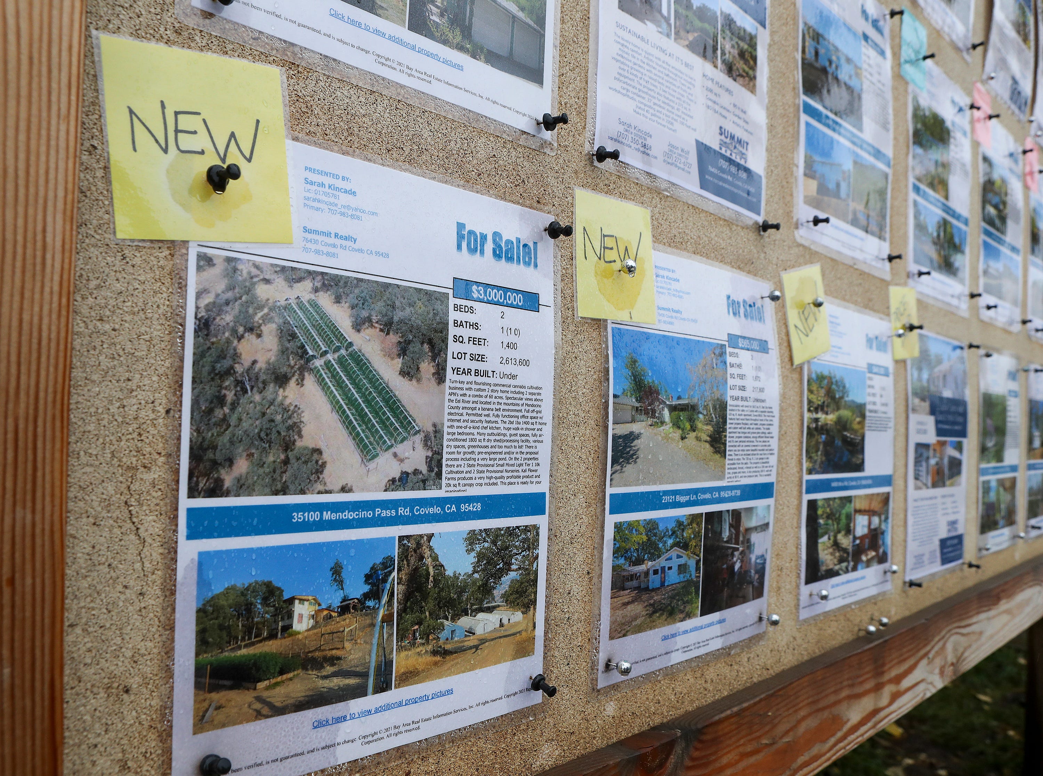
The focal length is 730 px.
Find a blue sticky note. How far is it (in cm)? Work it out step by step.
Position in the image: (914, 50)
Edge pixels: (907, 8), (917, 88)
Apparent size = sqrt((917 - 907)^2 + (88 - 8)^2) = 81 px
Real size ≈ 7.9 cm
Distance from the camera = focal length * real size / apparent size = 730 * 7.9 / 81 = 71.2 cm
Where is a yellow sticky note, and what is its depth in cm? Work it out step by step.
Position in the image: (190, 141)
Edge pixels: (102, 34), (263, 241)
Apparent size = sqrt((263 - 102)^2 + (241 - 34)^2) = 262 px
Real size ≈ 10.4 cm
Distance from the camera = focal length * real size / apparent size = 730 * 10.4 / 262 = 29.0 cm
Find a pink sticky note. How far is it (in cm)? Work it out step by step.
Position in the image: (981, 116)
Edge pixels: (979, 84), (984, 147)
Apparent size = sqrt((984 - 979)^2 + (147 - 84)^2) = 63 px
Real size ≈ 7.6 cm
Distance from the camera = focal length * real size / apparent size = 730 * 7.6 / 63 = 88.1 cm
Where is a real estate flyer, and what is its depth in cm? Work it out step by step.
Position in the image: (688, 471)
Edge pixels: (666, 665), (710, 264)
Apparent size = sqrt((710 - 666)^2 + (665 - 264)^2) = 403 px
Real size ≈ 26.1 cm
Distance from the camera = focal length * real size / apparent size = 730 * 26.1 / 403 = 47.3 cm
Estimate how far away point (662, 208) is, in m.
0.46
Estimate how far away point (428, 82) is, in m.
0.35
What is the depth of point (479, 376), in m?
0.37
